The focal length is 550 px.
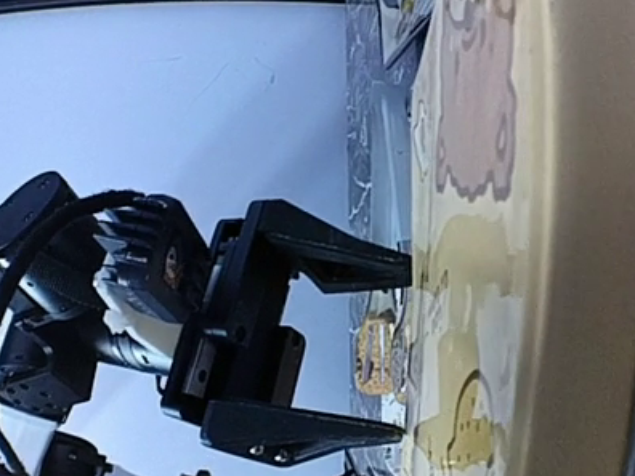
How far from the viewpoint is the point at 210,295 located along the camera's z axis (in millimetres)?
245

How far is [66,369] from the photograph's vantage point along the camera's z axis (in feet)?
0.978

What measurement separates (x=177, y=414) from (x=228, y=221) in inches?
3.79

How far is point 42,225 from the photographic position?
23.5cm

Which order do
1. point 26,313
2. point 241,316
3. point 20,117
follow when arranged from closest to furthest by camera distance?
1. point 241,316
2. point 26,313
3. point 20,117

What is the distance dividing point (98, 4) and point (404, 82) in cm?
61.0

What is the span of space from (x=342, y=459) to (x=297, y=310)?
260 millimetres

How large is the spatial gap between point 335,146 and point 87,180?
0.393m

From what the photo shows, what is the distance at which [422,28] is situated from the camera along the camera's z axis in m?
0.386

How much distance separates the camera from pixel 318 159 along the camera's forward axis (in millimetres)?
840

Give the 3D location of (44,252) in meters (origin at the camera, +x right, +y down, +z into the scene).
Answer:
(-0.131, 0.007, 0.242)

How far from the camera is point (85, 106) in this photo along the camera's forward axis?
806mm

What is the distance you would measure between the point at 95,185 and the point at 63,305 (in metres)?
0.588

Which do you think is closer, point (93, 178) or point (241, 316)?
point (241, 316)

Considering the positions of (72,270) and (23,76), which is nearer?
(72,270)

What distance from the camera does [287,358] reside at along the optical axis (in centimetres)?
27.6

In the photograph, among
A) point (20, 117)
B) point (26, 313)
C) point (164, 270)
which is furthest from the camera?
point (20, 117)

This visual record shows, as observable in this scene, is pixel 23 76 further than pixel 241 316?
Yes

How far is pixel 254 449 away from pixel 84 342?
141mm

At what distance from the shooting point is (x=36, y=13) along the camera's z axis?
79.7cm

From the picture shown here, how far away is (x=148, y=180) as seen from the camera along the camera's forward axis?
0.814 meters

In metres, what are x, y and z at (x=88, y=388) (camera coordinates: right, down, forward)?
(-0.140, 0.092, 0.309)

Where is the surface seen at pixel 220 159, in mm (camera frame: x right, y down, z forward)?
(-149, -120, 827)
